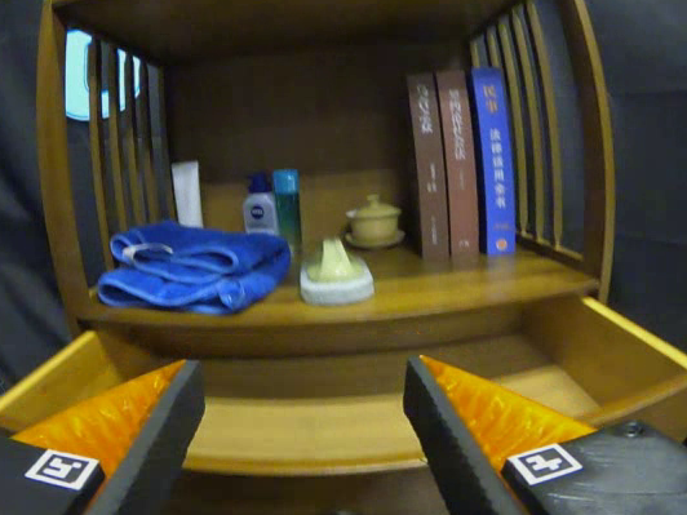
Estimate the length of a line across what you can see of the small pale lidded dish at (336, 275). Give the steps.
Physical size ≈ 6.9 cm
Opposite edges: (301, 271), (369, 271)
Size in the image = 369 - 301 = 68 px
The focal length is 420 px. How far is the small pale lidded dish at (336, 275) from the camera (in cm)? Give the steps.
Depth = focal length · physical size / size in the image = 420 · 6.9 / 68 = 42.6 cm
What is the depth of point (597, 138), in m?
0.330
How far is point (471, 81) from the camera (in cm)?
50.0
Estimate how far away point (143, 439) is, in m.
0.084
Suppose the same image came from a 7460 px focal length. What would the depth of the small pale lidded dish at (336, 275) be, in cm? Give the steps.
Depth = focal length · physical size / size in the image = 7460 · 6.9 / 68 = 757.0 cm
